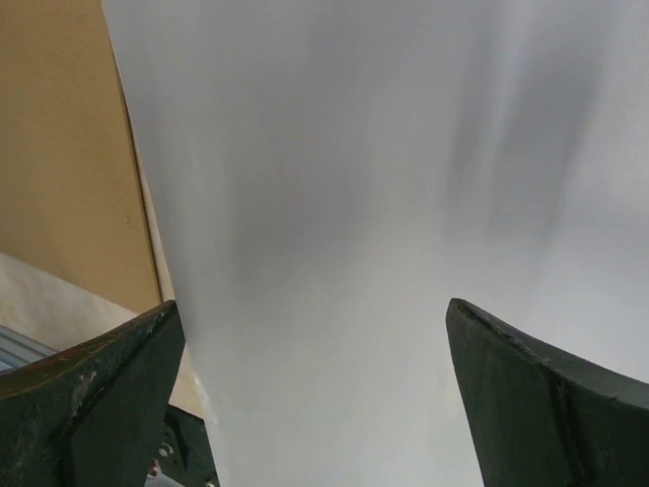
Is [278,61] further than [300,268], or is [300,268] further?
[300,268]

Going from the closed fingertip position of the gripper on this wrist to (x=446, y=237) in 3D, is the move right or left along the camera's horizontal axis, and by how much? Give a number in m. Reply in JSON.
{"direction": "right", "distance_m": 0.058}

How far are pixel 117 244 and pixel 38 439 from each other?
0.887 feet

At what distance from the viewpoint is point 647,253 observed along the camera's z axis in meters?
0.161

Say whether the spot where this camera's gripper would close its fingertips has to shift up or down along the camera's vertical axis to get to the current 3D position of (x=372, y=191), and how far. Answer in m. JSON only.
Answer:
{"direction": "up", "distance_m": 0.046}

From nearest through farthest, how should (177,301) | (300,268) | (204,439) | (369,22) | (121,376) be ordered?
(121,376) < (369,22) < (300,268) < (177,301) < (204,439)

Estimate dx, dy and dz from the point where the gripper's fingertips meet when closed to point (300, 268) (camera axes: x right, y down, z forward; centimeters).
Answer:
(-1.1, -0.8, 9.8)

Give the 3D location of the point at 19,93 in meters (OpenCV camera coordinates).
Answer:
(-0.205, -0.101, 0.294)

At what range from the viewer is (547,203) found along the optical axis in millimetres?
170

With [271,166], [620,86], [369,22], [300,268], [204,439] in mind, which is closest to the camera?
[620,86]

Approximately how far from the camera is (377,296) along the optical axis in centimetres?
23.0

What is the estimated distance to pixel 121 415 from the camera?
0.327ft

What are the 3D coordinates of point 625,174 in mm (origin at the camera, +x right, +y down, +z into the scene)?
(107, -25, 153)

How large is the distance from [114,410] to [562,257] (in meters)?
0.167

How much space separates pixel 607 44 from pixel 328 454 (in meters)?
0.292

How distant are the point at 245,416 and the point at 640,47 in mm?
330

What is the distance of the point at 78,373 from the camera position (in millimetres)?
84

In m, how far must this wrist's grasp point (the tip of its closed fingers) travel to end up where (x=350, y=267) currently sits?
0.083

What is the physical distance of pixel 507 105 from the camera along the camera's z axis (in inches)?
6.35

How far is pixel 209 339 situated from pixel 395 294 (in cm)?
16.1

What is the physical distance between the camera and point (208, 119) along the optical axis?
0.754ft

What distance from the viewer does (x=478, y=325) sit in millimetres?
121

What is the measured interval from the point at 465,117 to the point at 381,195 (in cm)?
5.1

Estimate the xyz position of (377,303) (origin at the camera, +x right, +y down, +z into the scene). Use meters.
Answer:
(0.028, 0.032, 0.232)

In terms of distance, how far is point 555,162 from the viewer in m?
0.162

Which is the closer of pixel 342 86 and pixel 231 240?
pixel 342 86
